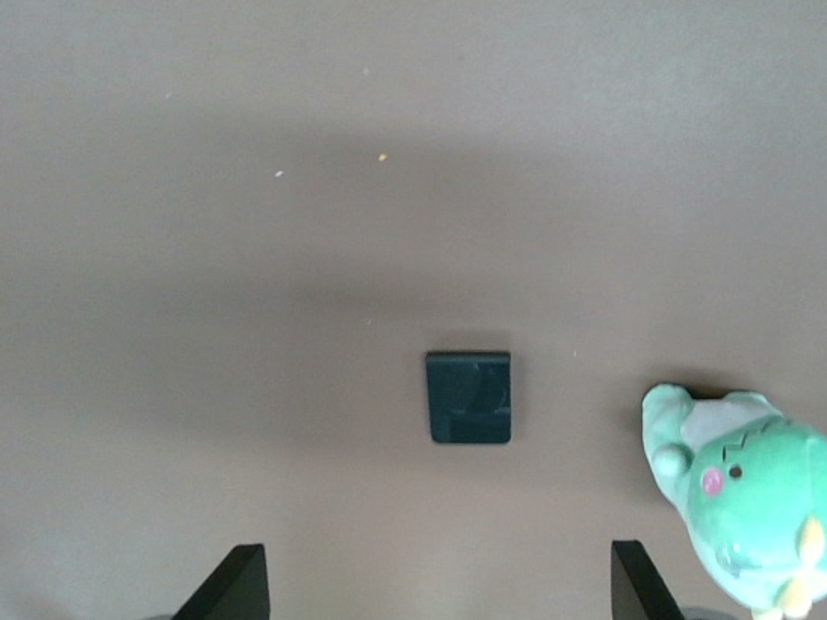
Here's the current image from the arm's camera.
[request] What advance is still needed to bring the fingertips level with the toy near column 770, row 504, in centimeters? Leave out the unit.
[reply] 16.1
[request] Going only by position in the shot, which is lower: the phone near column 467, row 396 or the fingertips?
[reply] the fingertips
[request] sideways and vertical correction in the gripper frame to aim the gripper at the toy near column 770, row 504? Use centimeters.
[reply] right 17.9 and down 5.3
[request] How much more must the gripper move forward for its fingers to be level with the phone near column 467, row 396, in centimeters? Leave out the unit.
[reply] 32.9
